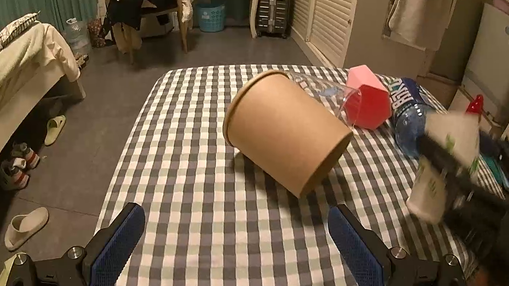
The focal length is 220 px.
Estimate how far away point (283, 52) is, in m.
1.796
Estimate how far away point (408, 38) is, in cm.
87.4
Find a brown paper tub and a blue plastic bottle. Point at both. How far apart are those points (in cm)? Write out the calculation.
Brown paper tub: pixel (283, 130), depth ≈ 16.4 cm
Blue plastic bottle: pixel (408, 105), depth ≈ 21.5 cm
Gap in the image plane ≈ 18.3 cm
Depth gap = 21.5 - 16.4 = 5.1 cm
Distance = sqrt(gap in the image plane^2 + depth gap^2) = sqrt(18.3^2 + 5.1^2) = 19.0 cm
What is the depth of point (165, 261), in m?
0.152
